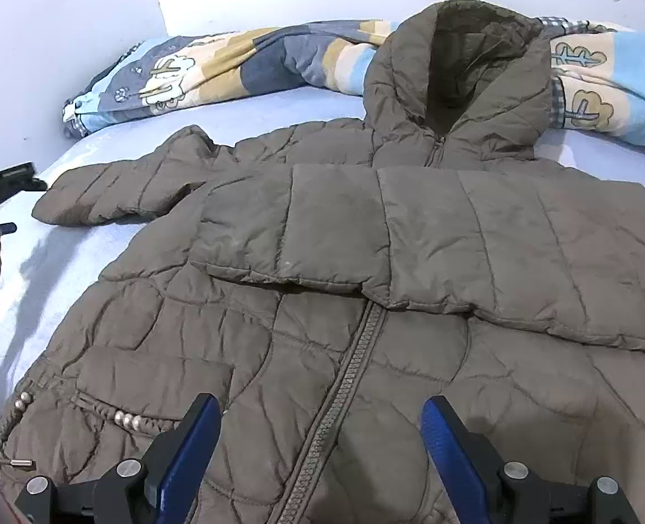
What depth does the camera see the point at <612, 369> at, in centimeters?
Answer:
15.7
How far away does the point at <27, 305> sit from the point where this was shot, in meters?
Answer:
0.320
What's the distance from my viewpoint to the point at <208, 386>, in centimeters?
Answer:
18.7
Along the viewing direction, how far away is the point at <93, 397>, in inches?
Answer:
7.8
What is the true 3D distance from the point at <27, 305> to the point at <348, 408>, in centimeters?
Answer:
42.4
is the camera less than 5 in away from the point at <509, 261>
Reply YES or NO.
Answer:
NO
